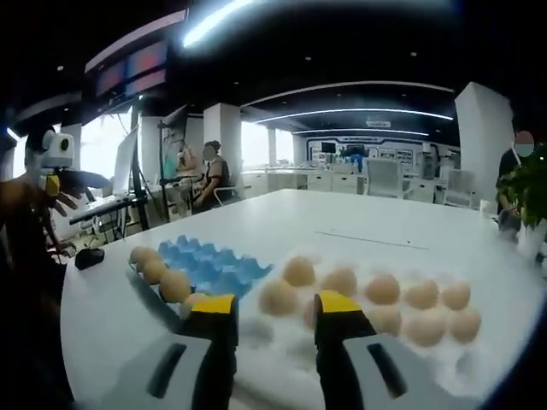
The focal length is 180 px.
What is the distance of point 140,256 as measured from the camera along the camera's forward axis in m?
0.215

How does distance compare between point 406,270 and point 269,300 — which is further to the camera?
point 406,270

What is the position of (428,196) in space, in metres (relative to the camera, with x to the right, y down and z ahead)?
(1.977, -0.196, 1.706)

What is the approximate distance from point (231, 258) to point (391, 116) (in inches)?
255.76

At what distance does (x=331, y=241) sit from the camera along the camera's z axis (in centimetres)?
37.8

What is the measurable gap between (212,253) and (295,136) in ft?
21.321

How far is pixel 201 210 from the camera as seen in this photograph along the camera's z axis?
1.989 m

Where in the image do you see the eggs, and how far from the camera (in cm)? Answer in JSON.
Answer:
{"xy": [280, 297], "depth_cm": 16.4}

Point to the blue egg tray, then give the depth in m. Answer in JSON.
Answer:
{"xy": [208, 264], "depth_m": 0.242}

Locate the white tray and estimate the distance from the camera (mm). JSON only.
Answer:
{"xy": [282, 347], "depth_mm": 118}

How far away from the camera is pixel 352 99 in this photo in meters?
3.604

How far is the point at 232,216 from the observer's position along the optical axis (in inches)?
23.47

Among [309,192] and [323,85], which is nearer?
[309,192]

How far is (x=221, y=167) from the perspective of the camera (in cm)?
203.1

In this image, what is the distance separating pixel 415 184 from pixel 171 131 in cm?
307.0

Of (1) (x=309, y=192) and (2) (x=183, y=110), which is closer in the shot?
(1) (x=309, y=192)

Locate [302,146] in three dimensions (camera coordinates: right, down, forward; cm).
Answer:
(94.6, -235.0, 620.1)

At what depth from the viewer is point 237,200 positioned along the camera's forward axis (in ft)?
6.977

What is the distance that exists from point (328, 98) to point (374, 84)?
1.345m

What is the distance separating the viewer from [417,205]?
64.5 centimetres
